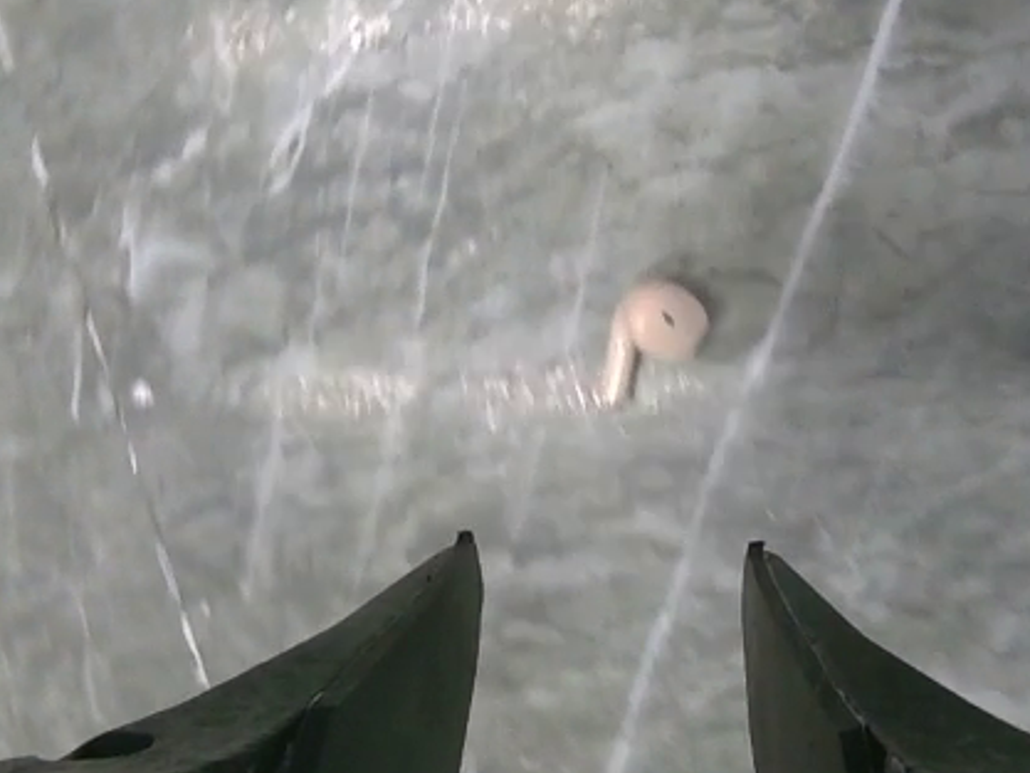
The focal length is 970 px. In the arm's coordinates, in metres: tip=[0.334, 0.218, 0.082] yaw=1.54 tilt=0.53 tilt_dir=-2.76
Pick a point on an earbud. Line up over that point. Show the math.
Earbud: at (660, 319)
Spot straight below the gripper: (693, 413)
Offset right in the image ~ -0.007 m
Offset up in the image ~ 0.022 m
Image right, in the arm's axes = (cos(yaw), sin(yaw)) = (cos(1.54), sin(1.54)) = (0.031, 1.000)
Image up, in the arm's axes = (-sin(yaw), cos(yaw)) = (-1.000, 0.031)
Move = offset right * image right + offset up * image up = -0.007 * (0.031, 1.000) + 0.022 * (-1.000, 0.031) = (-0.022, -0.006) m
Goal = tip + move = (0.334, 0.218) + (-0.022, -0.006) = (0.312, 0.212) m
Distance to move = sqrt((-0.022)**2 + (-0.006)**2) = 0.023 m
Lined up before moving (within 0.02 m)? 0.023 >= 0.02, so no
